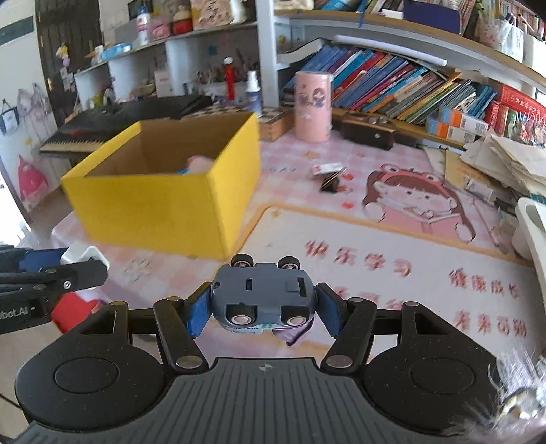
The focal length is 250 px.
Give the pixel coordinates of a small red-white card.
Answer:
(326, 169)

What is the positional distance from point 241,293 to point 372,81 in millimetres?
697

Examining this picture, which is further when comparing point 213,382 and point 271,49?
point 271,49

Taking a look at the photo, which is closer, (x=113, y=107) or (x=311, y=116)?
(x=311, y=116)

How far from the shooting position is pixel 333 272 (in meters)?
0.283

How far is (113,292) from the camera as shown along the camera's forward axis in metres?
0.290

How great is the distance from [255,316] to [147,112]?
0.868 m

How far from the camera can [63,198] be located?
75.09 inches

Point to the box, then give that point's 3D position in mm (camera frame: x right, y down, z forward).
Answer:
[164,208], at (-108, -20, 263)

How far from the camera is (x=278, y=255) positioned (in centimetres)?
30.8

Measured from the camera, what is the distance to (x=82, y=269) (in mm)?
132

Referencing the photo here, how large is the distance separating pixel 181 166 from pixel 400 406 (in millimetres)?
497

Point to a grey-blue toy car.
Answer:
(261, 299)

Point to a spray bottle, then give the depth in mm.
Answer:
(254,91), 530 mm

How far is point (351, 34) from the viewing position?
0.591m

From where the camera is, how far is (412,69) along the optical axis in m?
0.495

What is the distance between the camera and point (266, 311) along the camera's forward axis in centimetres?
11.3

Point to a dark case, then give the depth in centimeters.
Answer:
(370, 132), 52.4 centimeters

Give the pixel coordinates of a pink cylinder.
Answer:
(313,106)

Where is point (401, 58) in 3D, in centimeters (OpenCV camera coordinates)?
(36.5, -44.6, 49.3)

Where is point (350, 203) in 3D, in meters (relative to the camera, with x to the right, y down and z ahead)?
(0.135, -0.037, 0.380)

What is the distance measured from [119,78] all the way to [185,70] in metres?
0.397
